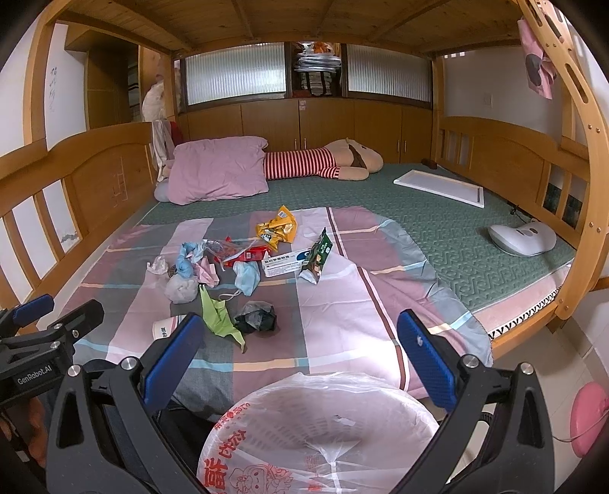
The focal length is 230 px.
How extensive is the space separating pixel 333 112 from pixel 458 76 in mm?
1009

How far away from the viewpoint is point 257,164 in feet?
3.636

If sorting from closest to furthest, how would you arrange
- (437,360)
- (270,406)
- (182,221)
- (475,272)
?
(437,360)
(270,406)
(475,272)
(182,221)

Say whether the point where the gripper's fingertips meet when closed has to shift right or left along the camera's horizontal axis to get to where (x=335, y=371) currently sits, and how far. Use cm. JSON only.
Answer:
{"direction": "right", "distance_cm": 5.1}

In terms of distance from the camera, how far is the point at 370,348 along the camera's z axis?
1.135 ft

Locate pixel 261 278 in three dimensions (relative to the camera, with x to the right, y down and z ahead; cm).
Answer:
(-9.2, 7.2, 52.0)

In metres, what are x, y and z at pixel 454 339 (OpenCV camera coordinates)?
(0.278, 0.170, 0.335)

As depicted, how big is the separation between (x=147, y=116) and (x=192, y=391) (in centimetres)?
168.2

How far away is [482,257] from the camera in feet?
1.745

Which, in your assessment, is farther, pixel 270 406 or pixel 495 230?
pixel 495 230

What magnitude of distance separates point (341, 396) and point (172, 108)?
1710mm

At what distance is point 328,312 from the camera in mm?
423

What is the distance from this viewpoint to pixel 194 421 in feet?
0.891

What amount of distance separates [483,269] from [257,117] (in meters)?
1.488

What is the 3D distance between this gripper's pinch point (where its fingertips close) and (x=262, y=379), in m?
0.254

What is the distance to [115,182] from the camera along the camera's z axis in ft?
2.414

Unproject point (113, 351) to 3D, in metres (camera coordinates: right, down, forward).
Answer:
(-0.370, 0.207, 0.314)

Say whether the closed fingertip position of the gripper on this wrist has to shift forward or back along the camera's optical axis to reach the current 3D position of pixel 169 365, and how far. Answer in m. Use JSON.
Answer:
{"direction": "back", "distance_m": 0.056}

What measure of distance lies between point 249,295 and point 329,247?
0.221 meters

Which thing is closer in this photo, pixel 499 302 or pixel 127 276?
pixel 499 302

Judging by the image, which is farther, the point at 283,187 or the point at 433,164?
the point at 433,164

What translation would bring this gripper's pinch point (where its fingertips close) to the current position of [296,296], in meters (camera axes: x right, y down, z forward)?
(-0.012, 0.066, 0.336)

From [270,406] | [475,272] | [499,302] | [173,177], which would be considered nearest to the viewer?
[270,406]

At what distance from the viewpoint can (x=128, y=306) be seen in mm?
428

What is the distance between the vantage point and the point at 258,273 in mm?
502

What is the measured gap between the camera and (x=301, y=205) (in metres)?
0.897

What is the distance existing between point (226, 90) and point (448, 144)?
1644mm
